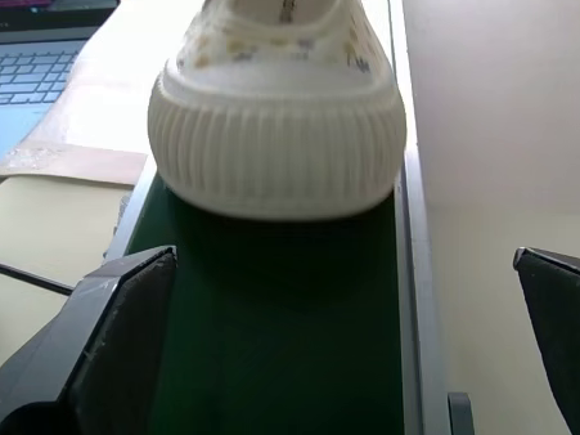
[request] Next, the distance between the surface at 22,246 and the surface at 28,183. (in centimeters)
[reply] approx. 5 centimetres
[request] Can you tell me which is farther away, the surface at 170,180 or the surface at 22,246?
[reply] the surface at 22,246
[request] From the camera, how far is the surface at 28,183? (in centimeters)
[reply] approx. 27 centimetres
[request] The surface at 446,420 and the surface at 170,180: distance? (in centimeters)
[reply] approx. 9 centimetres
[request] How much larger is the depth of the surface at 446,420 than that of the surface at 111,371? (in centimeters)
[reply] approx. 4 centimetres
